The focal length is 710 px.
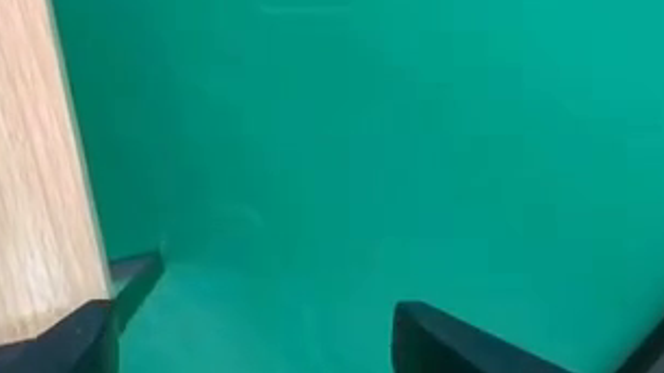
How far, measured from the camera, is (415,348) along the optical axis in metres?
0.11

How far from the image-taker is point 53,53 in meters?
0.22

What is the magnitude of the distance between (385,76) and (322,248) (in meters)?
0.10

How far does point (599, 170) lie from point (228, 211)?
0.642 ft

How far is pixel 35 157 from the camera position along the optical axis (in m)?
0.21

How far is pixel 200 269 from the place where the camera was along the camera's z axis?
365mm

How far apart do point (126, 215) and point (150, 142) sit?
0.134 feet

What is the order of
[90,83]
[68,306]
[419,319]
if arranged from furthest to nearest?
[90,83] → [68,306] → [419,319]

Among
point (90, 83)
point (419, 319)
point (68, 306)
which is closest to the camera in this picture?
point (419, 319)

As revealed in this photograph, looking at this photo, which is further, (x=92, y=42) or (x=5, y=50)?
(x=92, y=42)

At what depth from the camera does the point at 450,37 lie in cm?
38.7

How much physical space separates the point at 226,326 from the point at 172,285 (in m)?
0.04

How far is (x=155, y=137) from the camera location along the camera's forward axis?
0.36 meters

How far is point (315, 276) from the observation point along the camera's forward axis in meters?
0.37

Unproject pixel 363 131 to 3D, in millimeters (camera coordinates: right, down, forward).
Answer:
(15, -29, 379)

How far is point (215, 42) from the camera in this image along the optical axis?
36.8cm

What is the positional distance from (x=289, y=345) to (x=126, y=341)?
0.09m

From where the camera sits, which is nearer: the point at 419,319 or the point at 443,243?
the point at 419,319

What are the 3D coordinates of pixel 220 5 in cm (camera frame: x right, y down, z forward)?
(-5.9, -9.5, 36.9)

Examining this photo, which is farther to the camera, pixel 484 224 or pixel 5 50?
pixel 484 224

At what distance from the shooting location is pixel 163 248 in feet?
1.19

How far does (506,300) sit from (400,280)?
57mm

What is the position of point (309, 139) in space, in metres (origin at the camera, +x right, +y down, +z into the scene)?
(-0.013, -0.024, 0.375)
